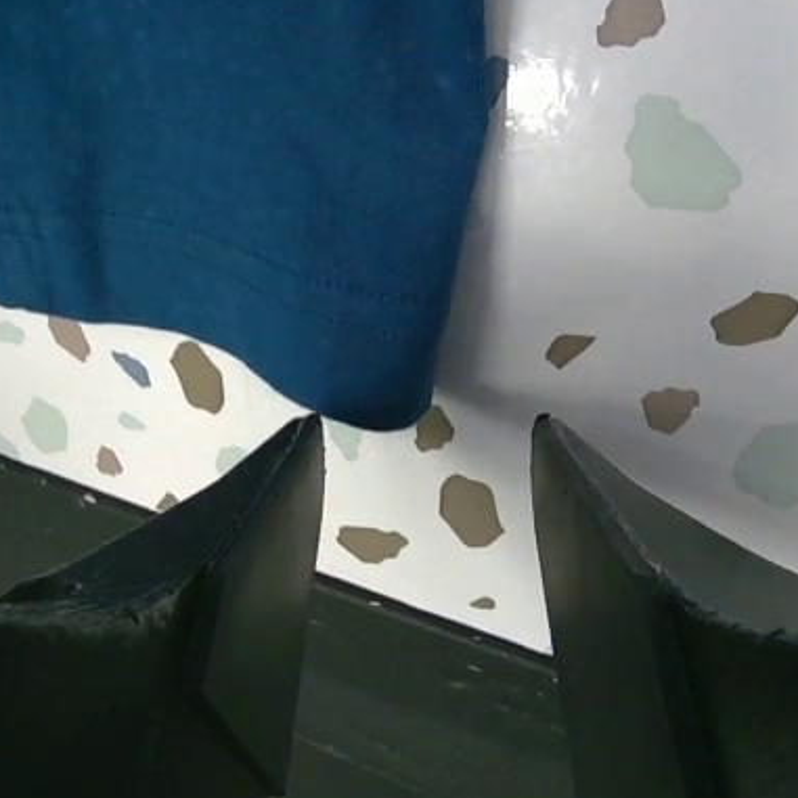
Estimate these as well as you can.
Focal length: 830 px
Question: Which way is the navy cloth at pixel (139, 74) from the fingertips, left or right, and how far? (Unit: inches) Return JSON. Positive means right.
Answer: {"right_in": -2.1}

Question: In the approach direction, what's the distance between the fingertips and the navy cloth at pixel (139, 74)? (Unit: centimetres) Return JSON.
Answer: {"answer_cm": 5.4}

